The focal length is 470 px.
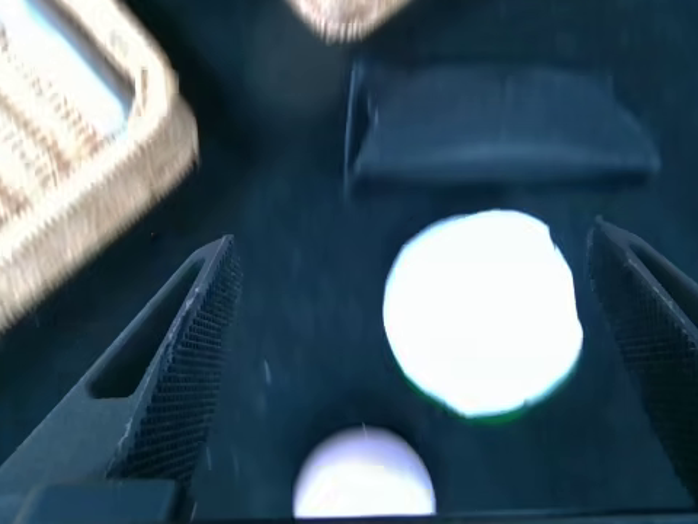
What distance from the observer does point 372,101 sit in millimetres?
252

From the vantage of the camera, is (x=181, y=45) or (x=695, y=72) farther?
(x=695, y=72)

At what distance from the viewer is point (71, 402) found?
2.94 inches

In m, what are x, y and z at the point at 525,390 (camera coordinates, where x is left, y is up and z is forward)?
(-0.092, -0.067, 0.238)

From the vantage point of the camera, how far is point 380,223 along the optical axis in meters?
0.27

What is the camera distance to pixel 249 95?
0.26 metres

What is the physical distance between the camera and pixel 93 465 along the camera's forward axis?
2.55 inches

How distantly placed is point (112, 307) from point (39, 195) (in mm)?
65

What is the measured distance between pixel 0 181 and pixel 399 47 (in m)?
0.22

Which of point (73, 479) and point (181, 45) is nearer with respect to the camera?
point (73, 479)

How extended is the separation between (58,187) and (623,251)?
194mm

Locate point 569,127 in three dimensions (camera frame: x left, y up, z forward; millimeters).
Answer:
(-120, 73, 247)

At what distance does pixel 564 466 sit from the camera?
272 mm

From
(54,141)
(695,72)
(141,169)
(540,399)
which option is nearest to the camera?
(141,169)

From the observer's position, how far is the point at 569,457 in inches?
10.75

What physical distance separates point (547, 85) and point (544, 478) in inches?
8.90

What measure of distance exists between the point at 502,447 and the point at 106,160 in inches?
9.80

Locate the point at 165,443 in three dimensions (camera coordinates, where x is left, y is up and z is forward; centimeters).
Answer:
(3.1, -3.0, 8.0)

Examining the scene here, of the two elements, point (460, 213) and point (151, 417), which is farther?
point (460, 213)

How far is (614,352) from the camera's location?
0.921 ft

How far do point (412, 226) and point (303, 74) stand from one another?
10.5 cm

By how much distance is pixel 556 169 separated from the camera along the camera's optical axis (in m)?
0.25

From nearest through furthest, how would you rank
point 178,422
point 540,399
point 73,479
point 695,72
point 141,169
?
point 73,479, point 178,422, point 141,169, point 540,399, point 695,72
